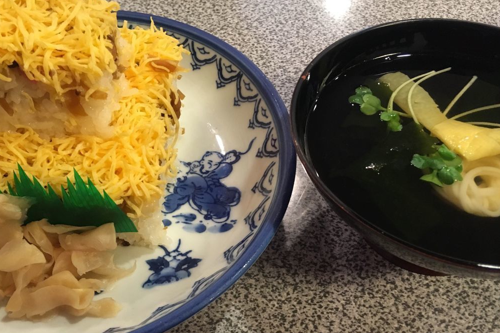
Input: Estimate the true distance between the shredded egg topping located at <35, 34> and the green sprout garnish located at <374, 107>.
Output: Around 12.9 cm
Input: The shredded egg topping located at <35, 34> is how far from the camera?
Output: Around 19.8 cm
Input: Depth of the green sprout garnish located at <374, 107> from the viewer?
Output: Around 22.5 cm
